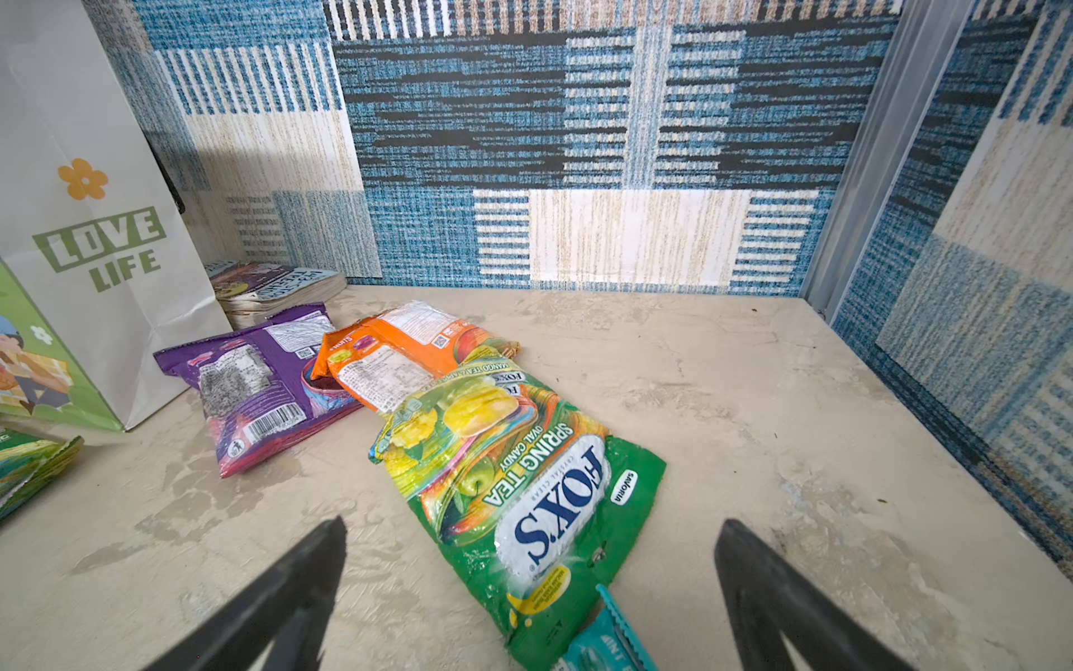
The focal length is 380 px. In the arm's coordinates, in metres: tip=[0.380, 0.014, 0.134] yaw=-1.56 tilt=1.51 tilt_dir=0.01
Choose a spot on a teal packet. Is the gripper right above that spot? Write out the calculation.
Teal packet: pixel (604, 644)
Going straight down, the gripper lands: below the image
Gap right in the image ~ 0.030 m
Gap up in the image ~ 0.019 m
Image right, in the arm's axes = (cos(yaw), sin(yaw)) = (cos(-1.56), sin(-1.56)) = (0.011, -1.000)
Image up, in the arm's axes = (-sin(yaw), cos(yaw)) = (1.000, 0.011)
Move = gap right * image right + gap up * image up = 0.030 * (0.011, -1.000) + 0.019 * (1.000, 0.011) = (0.019, -0.030) m
Target = tip + move = (0.380, 0.014) + (0.019, -0.030) = (0.399, -0.016) m
Distance to move = sqrt(0.019**2 + (-0.030)**2) = 0.036 m
Lined up (within 0.02 m)? 0.036 >= 0.02, so no
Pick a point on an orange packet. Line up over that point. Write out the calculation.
Orange packet: pixel (400, 348)
Going straight down, the gripper lands: below the image
Gap right in the image ~ -0.109 m
Gap up in the image ~ 0.216 m
Image right, in the arm's axes = (cos(yaw), sin(yaw)) = (cos(-1.56), sin(-1.56)) = (0.011, -1.000)
Image up, in the arm's axes = (-sin(yaw), cos(yaw)) = (1.000, 0.011)
Move = gap right * image right + gap up * image up = -0.109 * (0.011, -1.000) + 0.216 * (1.000, 0.011) = (0.215, 0.111) m
Target = tip + move = (0.380, 0.014) + (0.215, 0.111) = (0.595, 0.125) m
Distance to move = sqrt(0.215**2 + 0.111**2) = 0.242 m
Lined up before moving (within 0.02 m)? 0.242 >= 0.02, so no
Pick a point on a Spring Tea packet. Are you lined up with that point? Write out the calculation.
Spring Tea packet: pixel (523, 494)
Going straight down, the gripper lands: below the image
Gap right in the image ~ -0.004 m
Gap up in the image ~ 0.081 m
Image right, in the arm's axes = (cos(yaw), sin(yaw)) = (cos(-1.56), sin(-1.56)) = (0.011, -1.000)
Image up, in the arm's axes = (-sin(yaw), cos(yaw)) = (1.000, 0.011)
Move = gap right * image right + gap up * image up = -0.004 * (0.011, -1.000) + 0.081 * (1.000, 0.011) = (0.081, 0.005) m
Target = tip + move = (0.380, 0.014) + (0.081, 0.005) = (0.461, 0.019) m
Distance to move = sqrt(0.081**2 + 0.005**2) = 0.081 m
Lined up (within 0.02 m)? 0.081 >= 0.02, so no
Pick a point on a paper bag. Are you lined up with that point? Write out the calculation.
Paper bag: pixel (98, 249)
Going straight down, the gripper lands: below the image
Gap right in the image ~ -0.306 m
Gap up in the image ~ 0.208 m
Image right, in the arm's axes = (cos(yaw), sin(yaw)) = (cos(-1.56), sin(-1.56)) = (0.011, -1.000)
Image up, in the arm's axes = (-sin(yaw), cos(yaw)) = (1.000, 0.011)
Move = gap right * image right + gap up * image up = -0.306 * (0.011, -1.000) + 0.208 * (1.000, 0.011) = (0.205, 0.308) m
Target = tip + move = (0.380, 0.014) + (0.205, 0.308) = (0.585, 0.322) m
Distance to move = sqrt(0.205**2 + 0.308**2) = 0.370 m
Lined up (within 0.02 m)? 0.370 >= 0.02, so no
